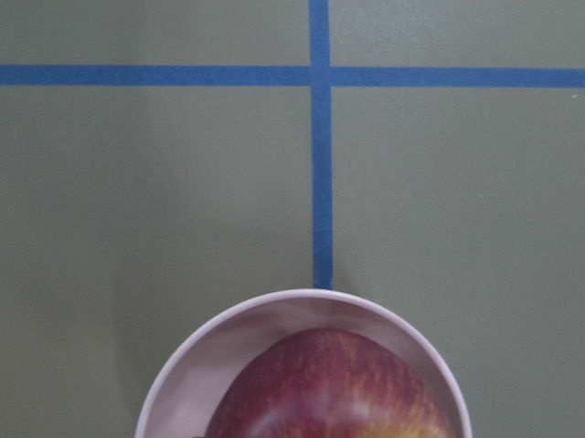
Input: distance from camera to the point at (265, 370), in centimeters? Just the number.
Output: 15.6
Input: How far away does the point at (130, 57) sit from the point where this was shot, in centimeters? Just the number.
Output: 20.3
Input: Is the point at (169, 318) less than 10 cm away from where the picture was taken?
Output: No
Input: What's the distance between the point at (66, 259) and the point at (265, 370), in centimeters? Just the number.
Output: 11.3
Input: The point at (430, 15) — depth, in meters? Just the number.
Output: 0.213
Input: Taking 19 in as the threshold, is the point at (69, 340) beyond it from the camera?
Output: No
